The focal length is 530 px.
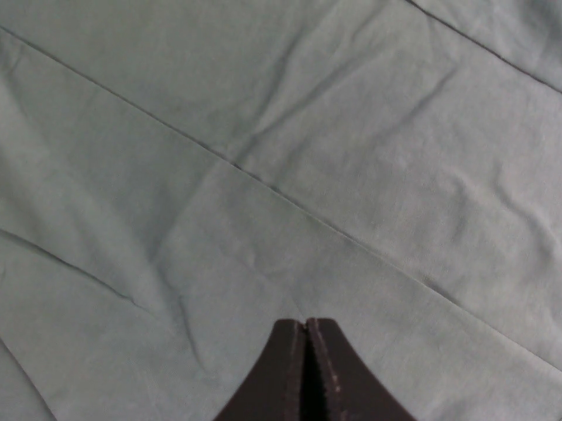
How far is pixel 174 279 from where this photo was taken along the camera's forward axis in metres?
0.32

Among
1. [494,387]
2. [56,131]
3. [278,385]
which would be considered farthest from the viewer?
[56,131]

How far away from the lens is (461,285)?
0.31 meters

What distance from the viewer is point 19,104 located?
1.108ft

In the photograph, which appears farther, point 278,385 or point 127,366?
point 127,366

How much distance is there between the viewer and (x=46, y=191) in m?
0.33

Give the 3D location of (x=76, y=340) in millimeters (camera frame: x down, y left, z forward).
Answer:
(76, 119, 312)

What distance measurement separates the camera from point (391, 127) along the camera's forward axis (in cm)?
32.7

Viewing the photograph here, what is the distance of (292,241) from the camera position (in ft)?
1.04

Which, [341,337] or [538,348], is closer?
[341,337]

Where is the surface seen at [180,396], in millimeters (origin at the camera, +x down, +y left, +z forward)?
(107, 58, 304)

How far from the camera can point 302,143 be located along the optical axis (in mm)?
327

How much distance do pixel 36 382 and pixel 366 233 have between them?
21.1cm

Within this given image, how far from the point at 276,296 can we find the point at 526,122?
18.5cm

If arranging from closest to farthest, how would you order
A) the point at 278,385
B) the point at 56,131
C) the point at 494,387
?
the point at 278,385 → the point at 494,387 → the point at 56,131

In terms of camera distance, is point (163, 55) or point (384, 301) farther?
point (163, 55)

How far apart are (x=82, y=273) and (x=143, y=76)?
0.420ft

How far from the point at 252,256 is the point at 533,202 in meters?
0.17

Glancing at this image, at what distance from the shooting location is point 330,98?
1.088 ft

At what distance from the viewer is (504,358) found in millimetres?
299

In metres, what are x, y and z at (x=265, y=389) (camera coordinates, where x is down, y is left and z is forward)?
(0.029, 0.002, 0.084)

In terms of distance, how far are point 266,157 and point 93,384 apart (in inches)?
6.59

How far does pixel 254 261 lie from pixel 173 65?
0.441 feet
